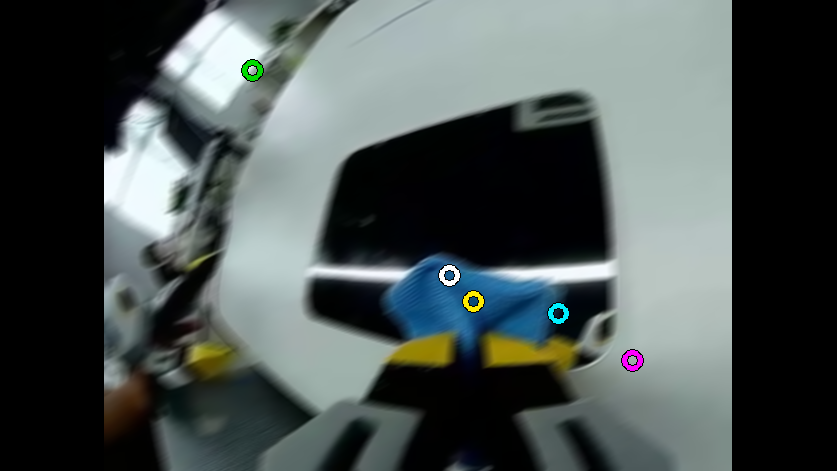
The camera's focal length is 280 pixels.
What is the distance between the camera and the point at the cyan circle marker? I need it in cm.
11.4 centimeters

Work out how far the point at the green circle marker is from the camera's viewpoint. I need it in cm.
370.7 centimeters

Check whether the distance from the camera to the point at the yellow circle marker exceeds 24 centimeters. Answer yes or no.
No

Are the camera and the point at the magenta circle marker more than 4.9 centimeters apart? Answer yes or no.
Yes

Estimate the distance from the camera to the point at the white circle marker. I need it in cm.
12.5 centimeters

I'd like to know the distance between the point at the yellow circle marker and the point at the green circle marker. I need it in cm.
550.4 centimeters

